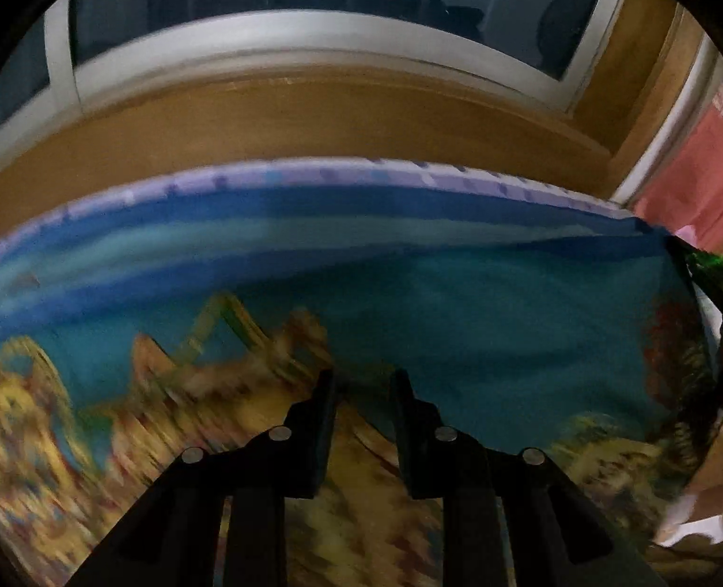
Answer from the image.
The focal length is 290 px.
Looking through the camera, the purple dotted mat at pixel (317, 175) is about 16.6 cm away.
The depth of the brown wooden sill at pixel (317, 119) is 19.9 cm.
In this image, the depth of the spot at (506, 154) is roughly 25.3 cm.
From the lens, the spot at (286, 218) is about 15.5 cm away.
